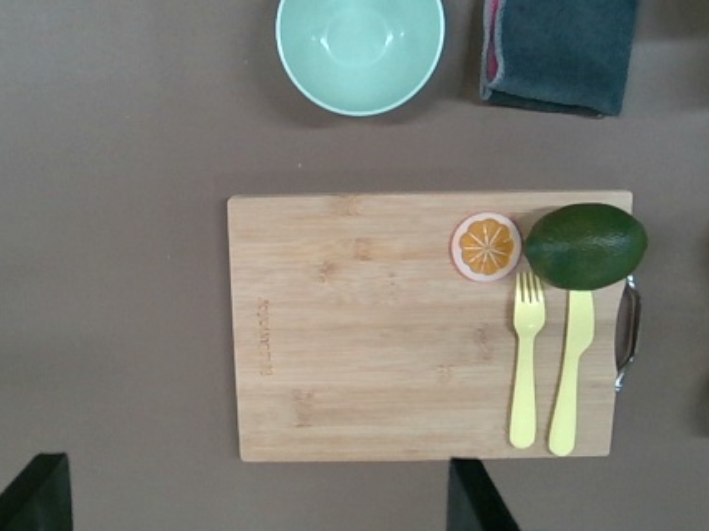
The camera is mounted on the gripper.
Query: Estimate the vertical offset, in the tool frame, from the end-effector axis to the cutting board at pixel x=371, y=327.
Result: Down by 5.8 centimeters.
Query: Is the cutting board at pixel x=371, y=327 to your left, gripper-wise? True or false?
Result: False.
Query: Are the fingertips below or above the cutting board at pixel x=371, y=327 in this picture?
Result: Below.
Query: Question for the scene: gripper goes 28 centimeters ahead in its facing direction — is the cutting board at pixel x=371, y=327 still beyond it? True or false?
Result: True.
